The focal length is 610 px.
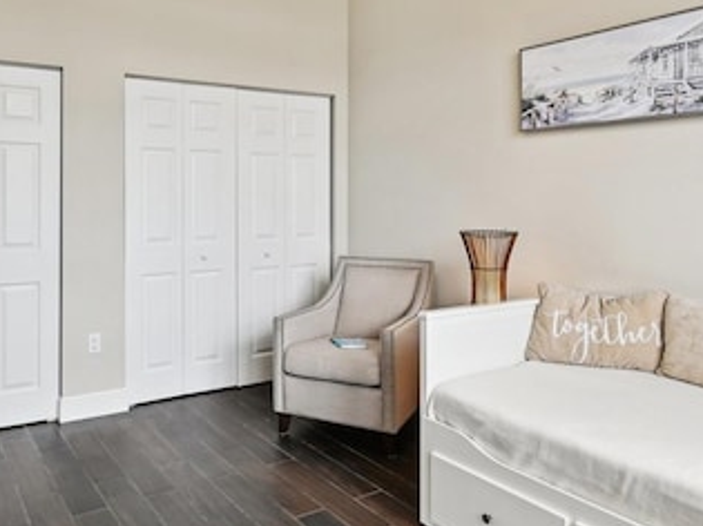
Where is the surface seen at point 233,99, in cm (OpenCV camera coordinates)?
(-78, -107, 386)

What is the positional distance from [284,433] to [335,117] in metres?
2.19

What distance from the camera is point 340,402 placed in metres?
3.15

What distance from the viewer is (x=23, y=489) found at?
2637mm

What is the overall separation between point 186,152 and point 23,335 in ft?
4.59

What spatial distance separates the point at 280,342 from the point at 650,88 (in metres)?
2.13

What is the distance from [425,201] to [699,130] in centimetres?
158

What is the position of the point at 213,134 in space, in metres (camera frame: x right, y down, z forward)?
(-0.90, -0.82, 3.81)

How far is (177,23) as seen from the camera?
11.7ft

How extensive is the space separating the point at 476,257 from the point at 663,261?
0.77m

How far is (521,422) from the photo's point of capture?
208 centimetres

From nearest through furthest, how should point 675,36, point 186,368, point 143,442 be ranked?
point 675,36, point 143,442, point 186,368

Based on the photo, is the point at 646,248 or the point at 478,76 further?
the point at 478,76

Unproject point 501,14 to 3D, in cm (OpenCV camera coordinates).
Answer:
(78, -133, 324)

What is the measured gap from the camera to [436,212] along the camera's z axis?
374cm

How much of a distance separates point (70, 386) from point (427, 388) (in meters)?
2.10

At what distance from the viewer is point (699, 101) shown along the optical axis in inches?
98.6

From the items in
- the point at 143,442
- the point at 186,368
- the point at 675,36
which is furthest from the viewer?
the point at 186,368

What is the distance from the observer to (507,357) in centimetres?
269

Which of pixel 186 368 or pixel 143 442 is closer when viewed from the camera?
pixel 143 442

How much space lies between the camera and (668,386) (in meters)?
2.33

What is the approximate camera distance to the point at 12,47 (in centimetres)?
303
